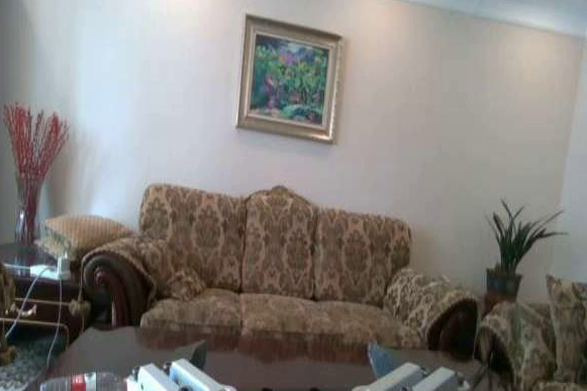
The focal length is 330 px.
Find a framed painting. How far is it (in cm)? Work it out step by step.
Location: (291, 61)
Opposite edges: (242, 75), (338, 83)
Apparent size = sqrt((338 - 242)^2 + (83 - 75)^2) = 96 px
Physical size ≈ 77.6 cm
Distance from the camera = focal length * physical size / apparent size = 330 * 77.6 / 96 = 266.7 cm
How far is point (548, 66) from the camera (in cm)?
288.3
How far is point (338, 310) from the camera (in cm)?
218.0
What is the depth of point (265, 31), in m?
2.572
